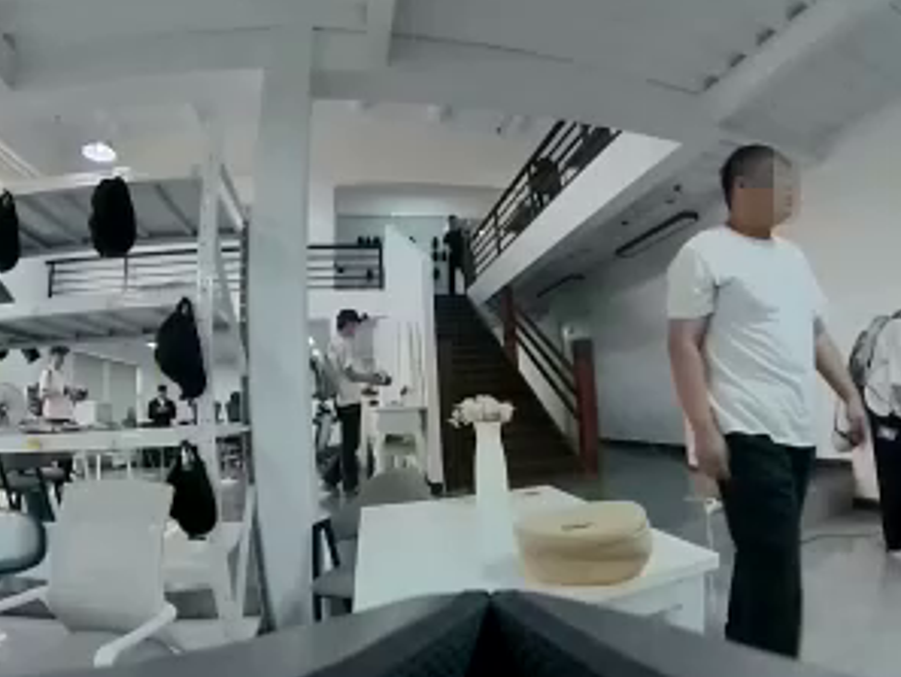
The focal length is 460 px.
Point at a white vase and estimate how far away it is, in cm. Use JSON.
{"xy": [486, 444], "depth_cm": 126.5}
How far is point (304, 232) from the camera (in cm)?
177.6
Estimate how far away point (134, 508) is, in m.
1.03
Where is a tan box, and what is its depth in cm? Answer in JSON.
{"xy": [583, 538], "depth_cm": 65.0}
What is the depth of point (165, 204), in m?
1.46
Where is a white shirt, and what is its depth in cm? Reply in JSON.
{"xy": [756, 402], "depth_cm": 113.9}
